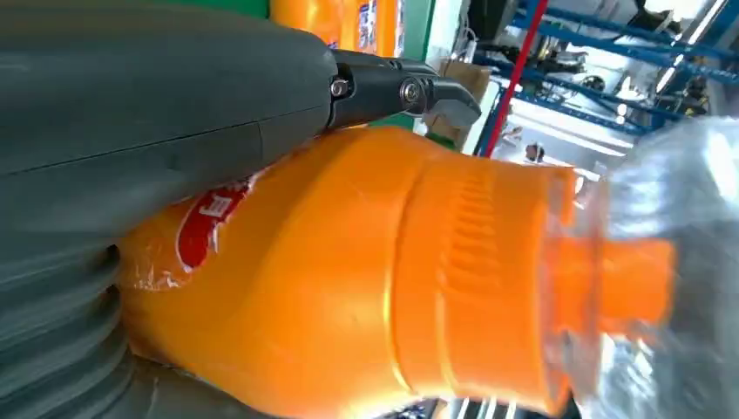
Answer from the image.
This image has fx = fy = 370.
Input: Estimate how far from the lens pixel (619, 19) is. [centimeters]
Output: Estimated at 211.9 centimeters.
